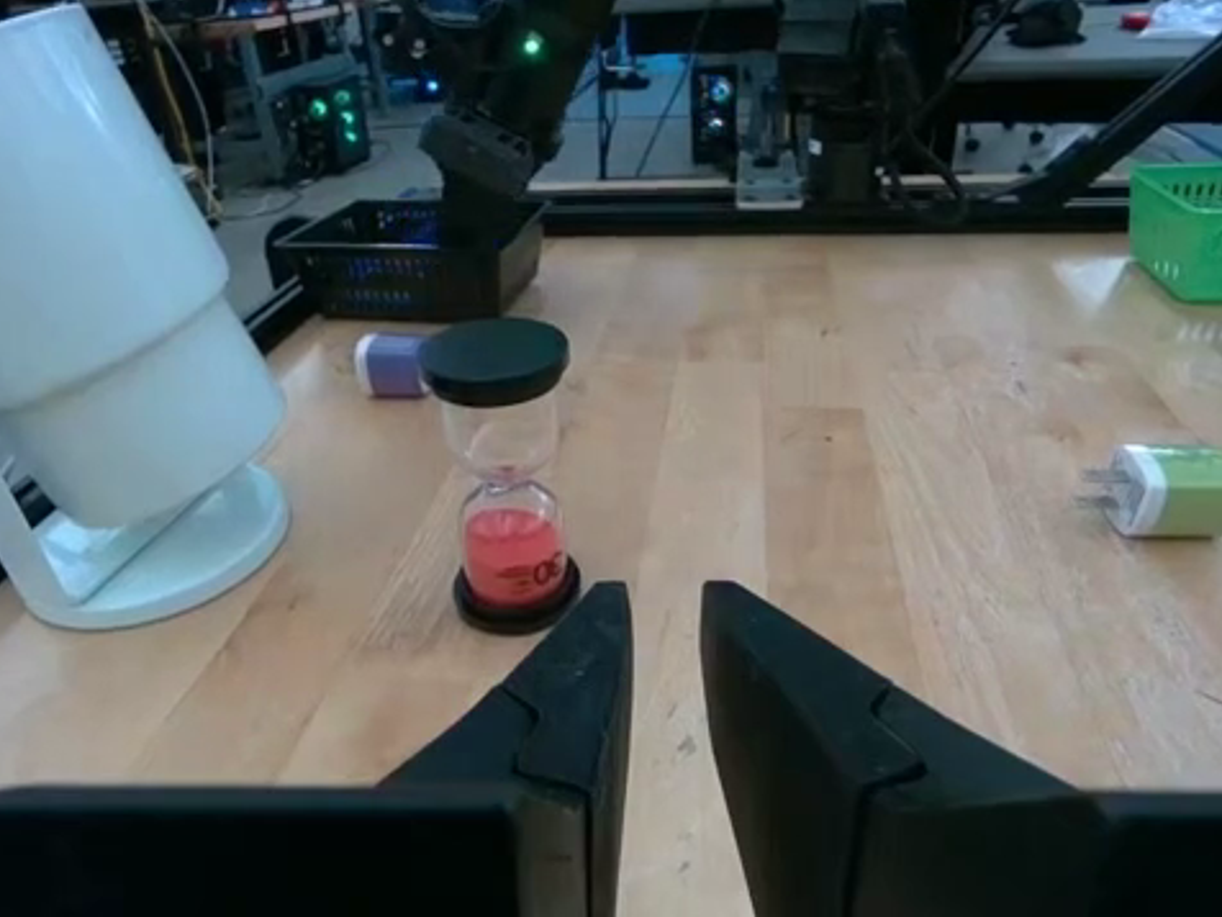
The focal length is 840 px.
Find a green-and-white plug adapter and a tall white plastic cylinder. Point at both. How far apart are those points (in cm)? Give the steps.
Green-and-white plug adapter: at (1164, 489), depth ≈ 28.7 cm
Tall white plastic cylinder: at (24, 278), depth ≈ 23.6 cm
Difference in the image plane ≈ 36.7 cm
Depth difference = 28.7 - 23.6 = 5.1 cm
Distance = √(difference in the image plane² + depth difference²) = √(36.7² + 5.1²) = 37.1 cm
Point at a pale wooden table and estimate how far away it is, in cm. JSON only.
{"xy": [910, 455], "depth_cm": 36.0}
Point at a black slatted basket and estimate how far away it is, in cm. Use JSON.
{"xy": [401, 250], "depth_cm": 50.4}
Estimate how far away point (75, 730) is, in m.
0.26
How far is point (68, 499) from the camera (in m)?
0.28
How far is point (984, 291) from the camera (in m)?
0.51
